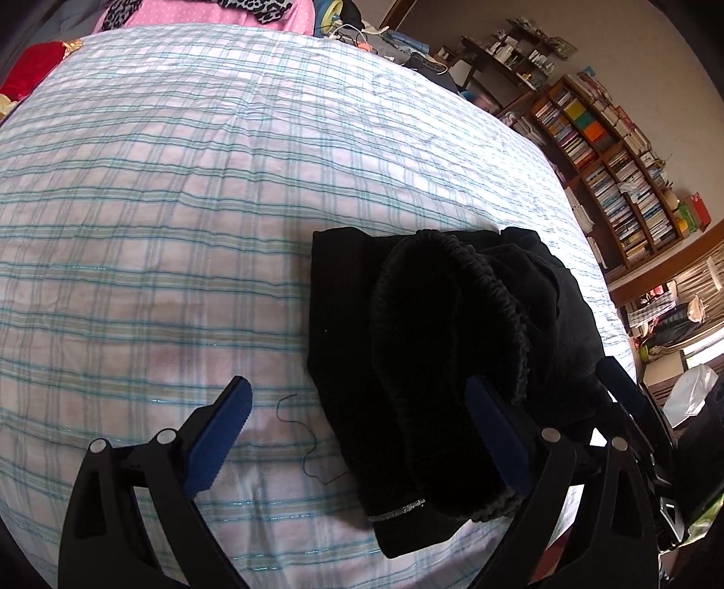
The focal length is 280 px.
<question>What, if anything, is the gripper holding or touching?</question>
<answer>The gripper's jaws are open and do not appear to be holding anything, although one jaw is over the black fabric and may be touching it.</answer>
<question>Say whether the spot at (489, 290) sits closer to the lens than the checked bed sheet at (181, 227) does. Reply YES or NO.</question>
<answer>YES</answer>
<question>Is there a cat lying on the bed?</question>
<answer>No, there is not.</answer>
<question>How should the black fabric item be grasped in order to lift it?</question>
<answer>Pinch a raised fold or edge firmly.</answer>
